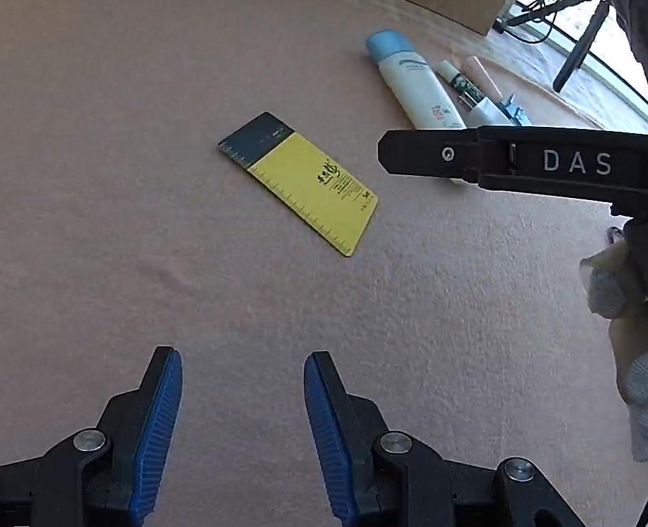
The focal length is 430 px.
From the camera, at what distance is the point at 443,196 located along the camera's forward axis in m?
0.288

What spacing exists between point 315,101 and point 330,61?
0.055 metres

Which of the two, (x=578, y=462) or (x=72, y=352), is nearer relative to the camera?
(x=72, y=352)

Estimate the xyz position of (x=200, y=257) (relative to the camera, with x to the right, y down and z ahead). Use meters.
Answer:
(-0.061, -0.003, 0.204)

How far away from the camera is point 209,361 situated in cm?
18.5

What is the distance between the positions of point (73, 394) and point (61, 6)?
294 mm

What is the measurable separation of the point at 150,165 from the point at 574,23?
731mm

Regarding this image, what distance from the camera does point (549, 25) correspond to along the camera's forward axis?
1.822ft

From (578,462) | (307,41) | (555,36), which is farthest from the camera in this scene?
(555,36)

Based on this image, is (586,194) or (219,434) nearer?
(586,194)

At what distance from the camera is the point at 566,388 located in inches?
10.38

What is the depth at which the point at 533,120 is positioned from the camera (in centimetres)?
39.7

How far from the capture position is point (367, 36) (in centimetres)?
34.8

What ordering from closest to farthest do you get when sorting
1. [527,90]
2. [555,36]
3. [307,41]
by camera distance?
[307,41] → [527,90] → [555,36]

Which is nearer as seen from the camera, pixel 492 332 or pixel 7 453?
pixel 7 453

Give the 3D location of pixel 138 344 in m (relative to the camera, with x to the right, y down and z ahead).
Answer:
(-0.082, 0.037, 0.175)

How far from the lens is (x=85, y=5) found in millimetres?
252

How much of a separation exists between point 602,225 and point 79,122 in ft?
1.524

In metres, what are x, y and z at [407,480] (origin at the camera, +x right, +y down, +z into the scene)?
(0.016, 0.039, 0.069)

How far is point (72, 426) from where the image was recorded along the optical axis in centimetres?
14.9

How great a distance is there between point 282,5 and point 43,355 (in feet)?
1.102

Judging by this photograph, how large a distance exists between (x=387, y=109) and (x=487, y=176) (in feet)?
0.686

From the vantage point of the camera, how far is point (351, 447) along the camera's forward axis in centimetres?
7.9
